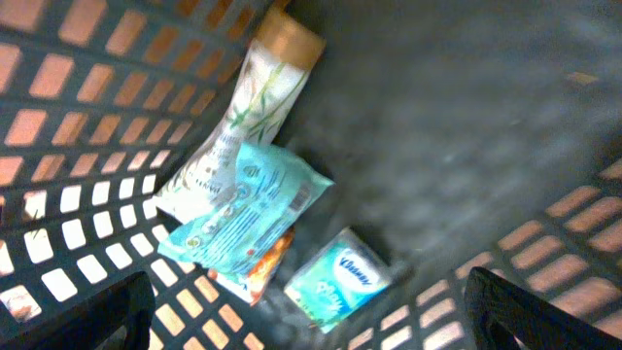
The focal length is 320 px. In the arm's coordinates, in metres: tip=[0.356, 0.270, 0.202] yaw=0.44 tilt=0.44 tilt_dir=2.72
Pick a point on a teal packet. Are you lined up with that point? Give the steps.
Teal packet: pixel (225, 239)
Where the gripper would land: (375, 189)
Error right in the image ≈ -0.117 m
Error up in the image ≈ -0.041 m
Image right, in the arm's axes = (cos(yaw), sin(yaw)) = (cos(0.44), sin(0.44)) = (0.905, 0.426)
Image up, in the arm's axes = (-sin(yaw), cos(yaw)) = (-0.426, 0.905)
Move = error right × image right + error up × image up = -0.117 × (0.905, 0.426) + (-0.041) × (-0.426, 0.905) = (-0.088, -0.087) m
Goal = tip + move = (0.356, 0.270) + (-0.088, -0.087) = (0.268, 0.183) m
Length of the move = √((-0.088)² + (-0.087)²) = 0.124 m
Lined up (within 0.02 m)? 0.124 ≥ 0.02, so no
